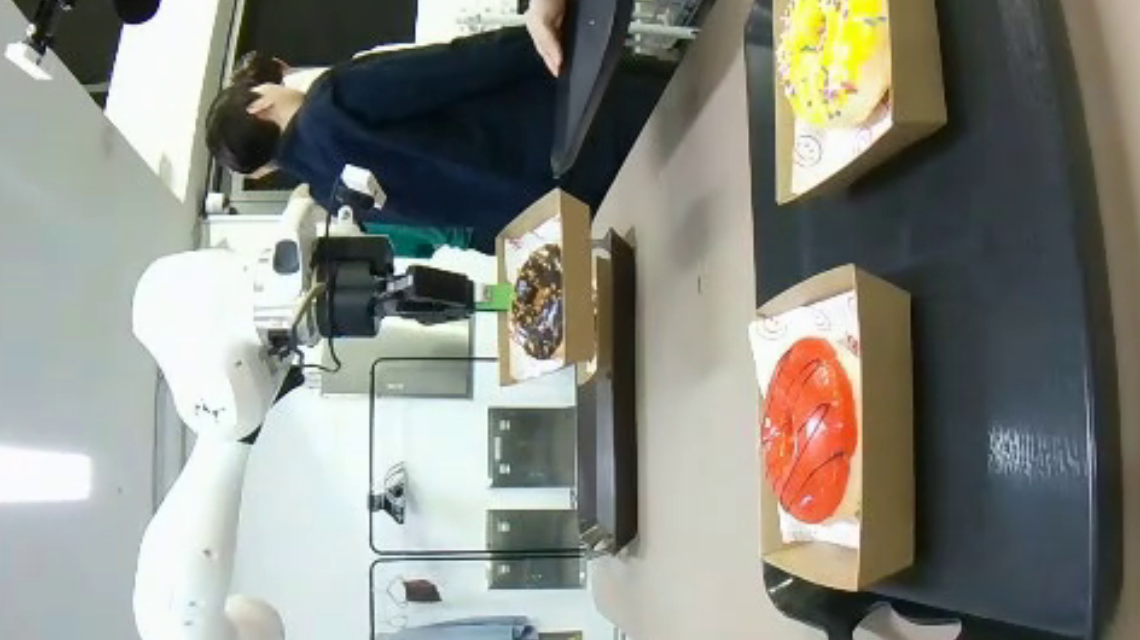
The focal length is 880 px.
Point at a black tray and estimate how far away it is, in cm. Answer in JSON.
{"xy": [976, 218], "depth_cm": 32.7}
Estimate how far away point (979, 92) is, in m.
0.319
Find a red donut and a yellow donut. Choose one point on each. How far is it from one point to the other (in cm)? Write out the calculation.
Red donut: at (810, 406), depth ≈ 40.8 cm
Yellow donut: at (832, 44), depth ≈ 37.6 cm
Offset in the image plane ≈ 17.0 cm
Depth offset = 40.8 - 37.6 = 3.2 cm
Straight-line distance = sqrt(offset in the image plane^2 + depth offset^2) = sqrt(17.0^2 + 3.2^2) = 17.3 cm
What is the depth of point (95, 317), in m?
2.923
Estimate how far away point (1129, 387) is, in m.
0.251
